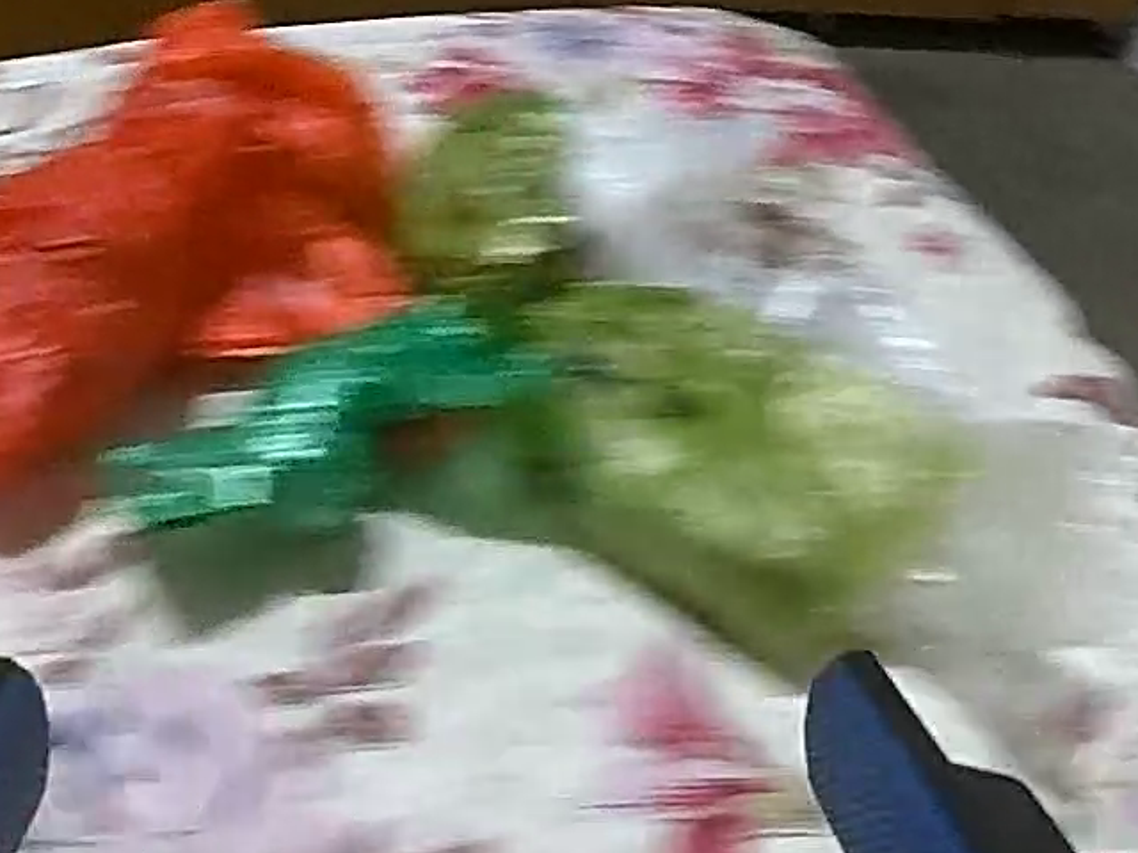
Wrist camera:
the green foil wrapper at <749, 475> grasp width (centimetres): 5.9
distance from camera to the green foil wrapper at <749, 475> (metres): 0.209
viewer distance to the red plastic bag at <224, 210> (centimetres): 27.5
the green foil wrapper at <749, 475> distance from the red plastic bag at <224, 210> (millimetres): 147
